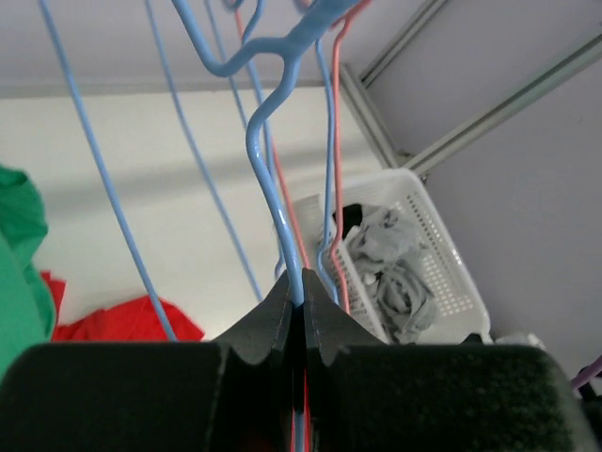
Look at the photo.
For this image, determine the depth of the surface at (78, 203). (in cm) ~50.7 centimetres
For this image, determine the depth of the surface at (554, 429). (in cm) ~2.9 centimetres
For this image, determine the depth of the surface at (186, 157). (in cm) ~61.8 centimetres
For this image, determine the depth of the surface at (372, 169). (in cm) ~84.3 centimetres
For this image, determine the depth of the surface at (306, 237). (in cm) ~67.5 centimetres
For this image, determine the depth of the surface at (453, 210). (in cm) ~87.4 centimetres
